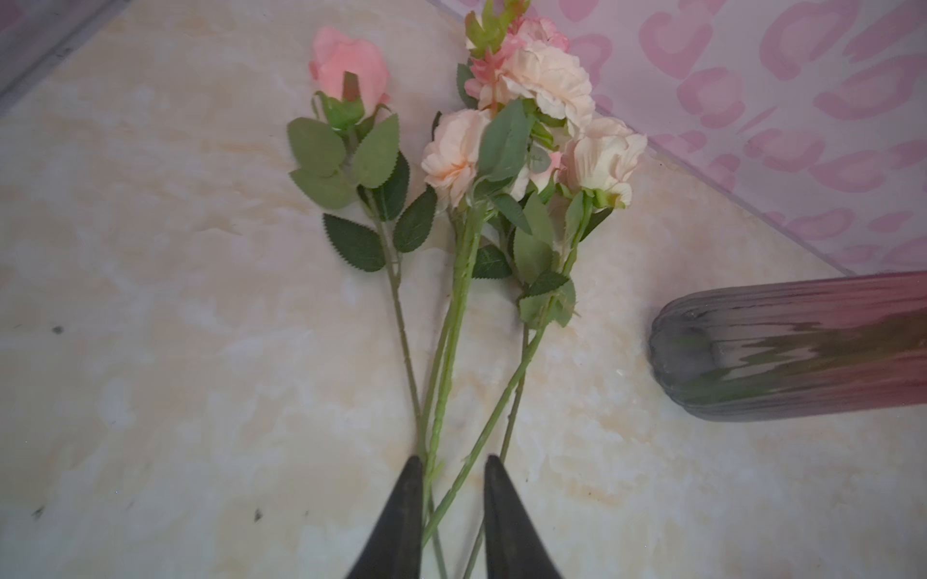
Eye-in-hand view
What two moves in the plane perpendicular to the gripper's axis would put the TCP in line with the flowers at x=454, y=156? right 5 millimetres / up 65 millimetres
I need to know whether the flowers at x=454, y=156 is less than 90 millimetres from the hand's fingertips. no
